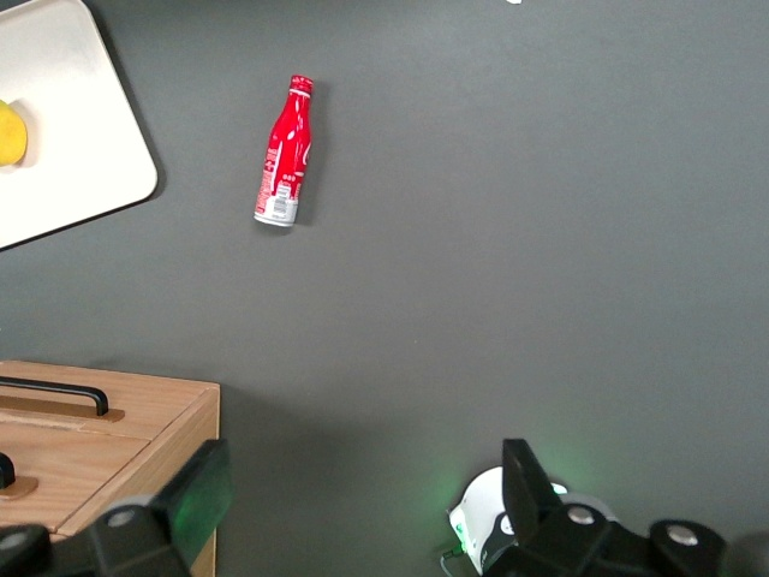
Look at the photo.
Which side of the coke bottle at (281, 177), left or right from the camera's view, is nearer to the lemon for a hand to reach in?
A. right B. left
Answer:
B
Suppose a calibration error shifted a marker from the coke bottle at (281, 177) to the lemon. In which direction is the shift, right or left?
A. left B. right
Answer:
A
